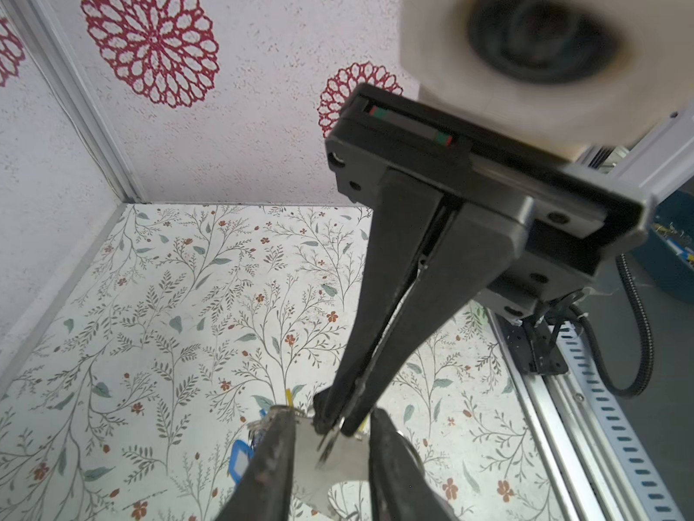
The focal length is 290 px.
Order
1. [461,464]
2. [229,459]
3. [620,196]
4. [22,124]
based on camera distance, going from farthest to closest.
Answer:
[22,124] > [461,464] > [229,459] > [620,196]

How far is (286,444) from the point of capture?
7.7cm

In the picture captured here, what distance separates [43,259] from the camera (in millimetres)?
472

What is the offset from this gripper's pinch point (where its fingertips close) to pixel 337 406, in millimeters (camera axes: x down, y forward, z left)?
(-5, 3, -3)

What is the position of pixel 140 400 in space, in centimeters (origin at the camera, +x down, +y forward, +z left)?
(17.6, 37.8, 27.8)

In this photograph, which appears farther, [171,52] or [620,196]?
[171,52]

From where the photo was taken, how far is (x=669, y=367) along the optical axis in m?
0.465

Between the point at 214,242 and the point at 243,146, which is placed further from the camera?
the point at 243,146

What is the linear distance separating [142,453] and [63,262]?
38.6cm

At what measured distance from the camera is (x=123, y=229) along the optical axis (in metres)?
0.566

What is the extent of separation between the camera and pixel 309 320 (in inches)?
18.48

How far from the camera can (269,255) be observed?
0.548 m

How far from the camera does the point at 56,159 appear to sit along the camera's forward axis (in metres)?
0.493

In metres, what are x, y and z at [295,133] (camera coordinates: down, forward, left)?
(-0.246, 0.595, 0.109)

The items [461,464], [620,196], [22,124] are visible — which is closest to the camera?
[620,196]

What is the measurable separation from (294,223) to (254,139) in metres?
0.183

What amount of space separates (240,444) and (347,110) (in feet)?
1.255

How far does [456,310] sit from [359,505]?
1.129 ft

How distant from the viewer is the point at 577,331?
49.2 centimetres

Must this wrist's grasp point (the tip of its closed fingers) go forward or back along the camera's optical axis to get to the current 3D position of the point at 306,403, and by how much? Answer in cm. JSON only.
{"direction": "forward", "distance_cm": 30.0}

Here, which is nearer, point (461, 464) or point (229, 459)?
point (229, 459)

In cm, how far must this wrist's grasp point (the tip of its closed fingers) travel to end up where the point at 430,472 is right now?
33.9

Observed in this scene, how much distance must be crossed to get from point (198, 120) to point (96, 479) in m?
0.556

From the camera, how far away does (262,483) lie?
0.064m

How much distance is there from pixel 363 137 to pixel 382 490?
95 mm

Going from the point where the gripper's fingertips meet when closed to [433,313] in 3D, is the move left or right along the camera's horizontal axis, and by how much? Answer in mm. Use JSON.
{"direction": "right", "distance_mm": 32}

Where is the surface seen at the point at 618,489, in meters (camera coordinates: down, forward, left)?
(0.249, 0.362, -0.315)
